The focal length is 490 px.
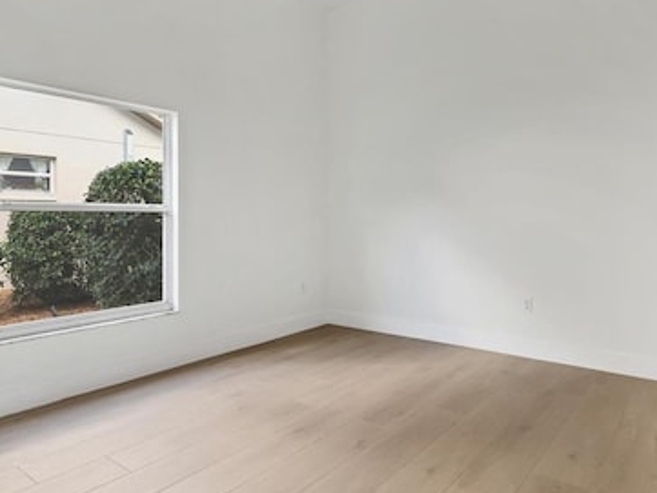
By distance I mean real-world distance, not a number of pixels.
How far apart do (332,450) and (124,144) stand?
2667 mm

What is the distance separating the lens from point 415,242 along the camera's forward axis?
15.9 feet

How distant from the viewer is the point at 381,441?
2757mm

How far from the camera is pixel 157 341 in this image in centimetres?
385

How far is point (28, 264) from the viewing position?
3.23 meters

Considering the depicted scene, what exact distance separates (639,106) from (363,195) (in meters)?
2.59

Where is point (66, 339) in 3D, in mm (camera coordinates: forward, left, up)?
(3327, 1757, -612)

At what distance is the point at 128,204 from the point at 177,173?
0.47m

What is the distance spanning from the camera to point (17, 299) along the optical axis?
319 cm

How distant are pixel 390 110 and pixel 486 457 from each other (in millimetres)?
3432

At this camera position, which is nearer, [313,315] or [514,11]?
[514,11]

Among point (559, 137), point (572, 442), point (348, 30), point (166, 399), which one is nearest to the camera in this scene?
point (572, 442)

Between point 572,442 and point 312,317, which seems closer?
point 572,442

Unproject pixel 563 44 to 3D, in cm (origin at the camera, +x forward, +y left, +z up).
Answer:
(389, -193, 167)

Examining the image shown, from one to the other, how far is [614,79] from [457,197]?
1563 mm

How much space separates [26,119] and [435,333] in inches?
149

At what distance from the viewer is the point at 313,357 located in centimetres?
428

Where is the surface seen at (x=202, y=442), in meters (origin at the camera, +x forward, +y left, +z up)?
(2.72, 0.68, -1.06)

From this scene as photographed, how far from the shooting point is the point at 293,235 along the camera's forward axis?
5076 millimetres

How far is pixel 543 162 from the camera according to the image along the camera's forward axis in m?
4.05

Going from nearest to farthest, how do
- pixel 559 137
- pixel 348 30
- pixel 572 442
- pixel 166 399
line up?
pixel 572 442 → pixel 166 399 → pixel 559 137 → pixel 348 30

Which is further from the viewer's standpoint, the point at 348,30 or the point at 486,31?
the point at 348,30

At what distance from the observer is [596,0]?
3719 mm
